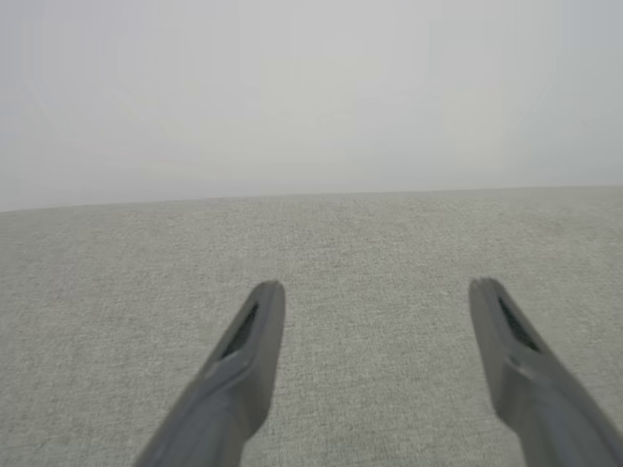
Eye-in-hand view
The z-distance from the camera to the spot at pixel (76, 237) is 37.9 centimetres.
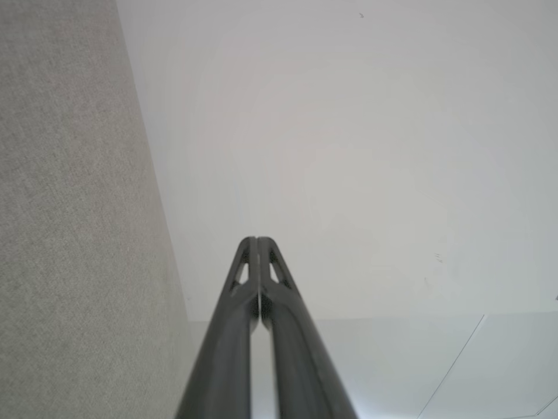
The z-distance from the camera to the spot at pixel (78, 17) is 22.2 centimetres.
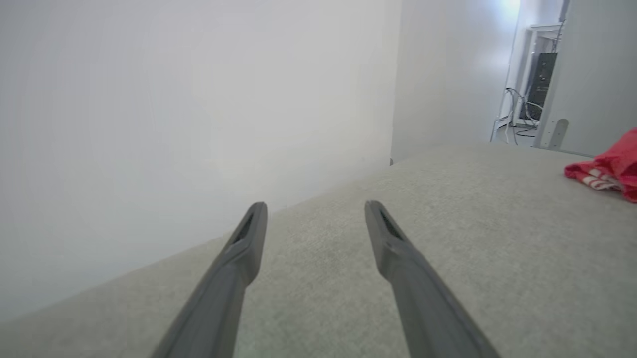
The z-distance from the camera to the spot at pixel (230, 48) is 33.9 centimetres.
